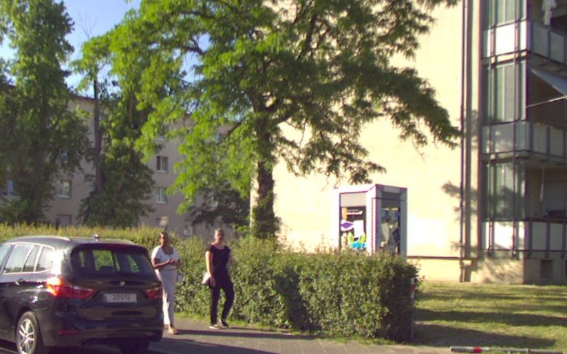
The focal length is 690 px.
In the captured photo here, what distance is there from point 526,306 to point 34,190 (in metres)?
33.9

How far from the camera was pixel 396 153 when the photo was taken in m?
22.5

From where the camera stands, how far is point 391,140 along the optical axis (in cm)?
2271

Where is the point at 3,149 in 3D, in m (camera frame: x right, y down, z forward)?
(-17.64, -1.79, 41.41)

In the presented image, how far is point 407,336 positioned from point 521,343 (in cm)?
159

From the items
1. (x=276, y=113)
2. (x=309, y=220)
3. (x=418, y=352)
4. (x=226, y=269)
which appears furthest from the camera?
(x=309, y=220)

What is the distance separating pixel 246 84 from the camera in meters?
14.2

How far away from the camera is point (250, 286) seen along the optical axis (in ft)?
40.5

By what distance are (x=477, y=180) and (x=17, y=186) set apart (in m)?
31.0

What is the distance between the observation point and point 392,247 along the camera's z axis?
44.3ft

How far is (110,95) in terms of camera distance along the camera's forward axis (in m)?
45.7

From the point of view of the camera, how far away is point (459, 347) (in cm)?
984

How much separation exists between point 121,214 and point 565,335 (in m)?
31.3

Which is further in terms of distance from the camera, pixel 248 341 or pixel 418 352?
pixel 248 341

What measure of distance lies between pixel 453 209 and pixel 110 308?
14703 mm

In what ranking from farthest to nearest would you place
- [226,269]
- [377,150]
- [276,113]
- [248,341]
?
[377,150]
[276,113]
[226,269]
[248,341]

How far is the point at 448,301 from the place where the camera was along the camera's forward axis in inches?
610

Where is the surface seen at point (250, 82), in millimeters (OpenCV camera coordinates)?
(-704, -1870, 14286)

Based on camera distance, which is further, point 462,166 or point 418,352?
point 462,166

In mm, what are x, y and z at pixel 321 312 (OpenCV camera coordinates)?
(587, 2125, 11212)

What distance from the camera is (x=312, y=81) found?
14525 millimetres

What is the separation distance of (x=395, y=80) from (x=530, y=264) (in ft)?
23.5

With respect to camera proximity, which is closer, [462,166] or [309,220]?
[462,166]
